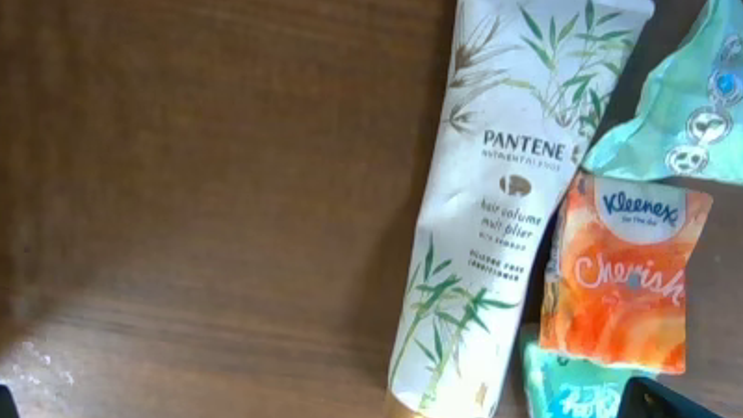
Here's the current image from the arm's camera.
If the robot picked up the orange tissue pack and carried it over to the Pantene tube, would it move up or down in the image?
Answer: up
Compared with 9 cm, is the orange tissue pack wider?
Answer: no
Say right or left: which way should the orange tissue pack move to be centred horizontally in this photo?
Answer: left
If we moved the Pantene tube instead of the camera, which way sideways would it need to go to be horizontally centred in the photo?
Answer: left
